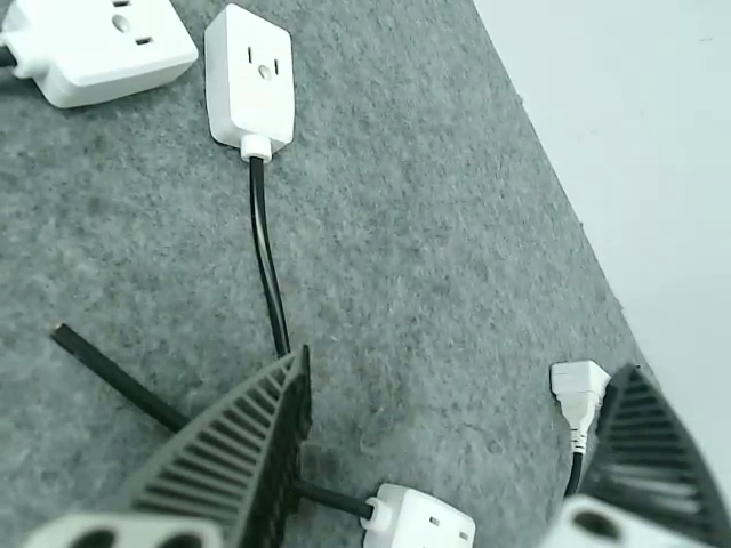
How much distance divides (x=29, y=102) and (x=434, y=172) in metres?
0.206

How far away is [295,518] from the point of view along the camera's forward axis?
18.3cm

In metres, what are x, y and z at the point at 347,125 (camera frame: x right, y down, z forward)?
(-0.008, -0.074, 0.253)

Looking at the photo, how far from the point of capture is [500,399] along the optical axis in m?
0.300

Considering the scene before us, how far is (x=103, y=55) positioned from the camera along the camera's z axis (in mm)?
147

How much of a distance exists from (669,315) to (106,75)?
481 mm

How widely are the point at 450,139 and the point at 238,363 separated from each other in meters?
0.209

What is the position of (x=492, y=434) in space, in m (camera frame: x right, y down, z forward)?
(0.072, 0.088, 0.286)

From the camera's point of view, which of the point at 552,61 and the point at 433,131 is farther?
the point at 552,61

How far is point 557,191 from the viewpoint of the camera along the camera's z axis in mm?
433

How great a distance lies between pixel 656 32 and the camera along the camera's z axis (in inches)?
13.92

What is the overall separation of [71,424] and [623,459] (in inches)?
5.24

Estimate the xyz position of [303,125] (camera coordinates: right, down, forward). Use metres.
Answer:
(-0.027, -0.067, 0.230)

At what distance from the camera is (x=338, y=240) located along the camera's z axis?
23.0 cm

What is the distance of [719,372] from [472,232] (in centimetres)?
32.4

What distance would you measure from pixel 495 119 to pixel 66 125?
0.296 metres

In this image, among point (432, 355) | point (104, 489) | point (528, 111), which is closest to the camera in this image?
point (104, 489)

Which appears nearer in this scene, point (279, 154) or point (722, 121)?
point (279, 154)

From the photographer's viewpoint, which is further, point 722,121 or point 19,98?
point 722,121

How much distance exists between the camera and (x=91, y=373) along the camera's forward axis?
14.6 cm

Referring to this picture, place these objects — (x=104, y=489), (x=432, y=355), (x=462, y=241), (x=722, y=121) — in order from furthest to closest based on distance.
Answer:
(x=722, y=121)
(x=462, y=241)
(x=432, y=355)
(x=104, y=489)

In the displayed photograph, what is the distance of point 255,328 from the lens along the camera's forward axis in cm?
18.8

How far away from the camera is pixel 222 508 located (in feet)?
0.249
